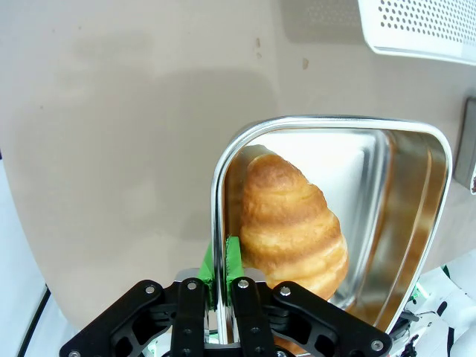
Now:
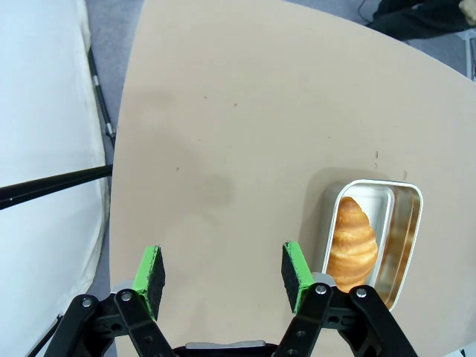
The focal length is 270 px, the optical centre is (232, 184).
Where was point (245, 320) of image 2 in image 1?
[148, 249]
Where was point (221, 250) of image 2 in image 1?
[99, 179]
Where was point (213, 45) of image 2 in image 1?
out of view
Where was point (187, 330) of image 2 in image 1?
[99, 267]
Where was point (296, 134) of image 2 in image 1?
[148, 39]
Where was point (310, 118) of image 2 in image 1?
[162, 18]
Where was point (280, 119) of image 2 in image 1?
[127, 28]
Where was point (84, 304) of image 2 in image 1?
on the gripper
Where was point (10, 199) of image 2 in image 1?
out of view
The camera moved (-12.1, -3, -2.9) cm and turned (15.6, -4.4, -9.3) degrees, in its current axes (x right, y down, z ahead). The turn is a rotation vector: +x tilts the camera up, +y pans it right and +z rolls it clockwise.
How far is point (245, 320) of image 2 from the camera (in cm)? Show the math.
Match in image 1: (148, 249)
Lens distortion: too large to triangulate
Estimated depth: about 33.7 cm
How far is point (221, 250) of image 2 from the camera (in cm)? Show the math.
Match in image 1: (99, 179)
Lens distortion: too large to triangulate
Estimated depth: about 32.1 cm
